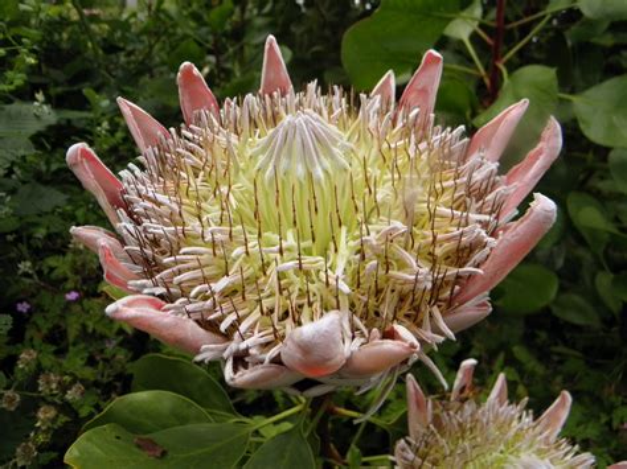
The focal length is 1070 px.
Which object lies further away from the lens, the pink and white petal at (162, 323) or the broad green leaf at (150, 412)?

The broad green leaf

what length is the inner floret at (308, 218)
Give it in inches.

4.9 inches

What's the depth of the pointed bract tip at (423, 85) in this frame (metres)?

0.384 metres

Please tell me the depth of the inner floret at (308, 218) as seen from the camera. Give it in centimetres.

34.8 centimetres

